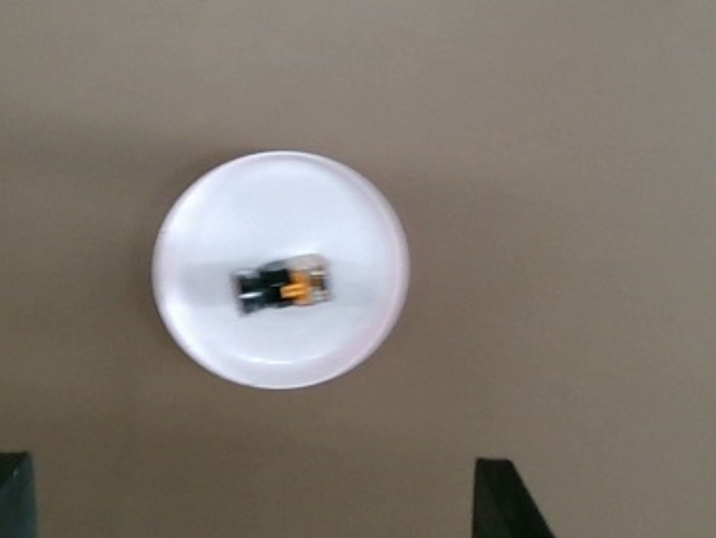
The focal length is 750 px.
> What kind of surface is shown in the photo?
It is a plain, brownish-grey flat surface.
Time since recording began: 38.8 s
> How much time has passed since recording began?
38.8 seconds
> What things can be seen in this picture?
A round white dish, a small black and orange object with clear or silvery parts, and two dark gripper tips at the bottom edge.
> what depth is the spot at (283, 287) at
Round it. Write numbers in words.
fifty-five centimetres
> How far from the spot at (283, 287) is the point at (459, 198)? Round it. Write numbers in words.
fifteen centimetres
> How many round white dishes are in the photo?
Just one
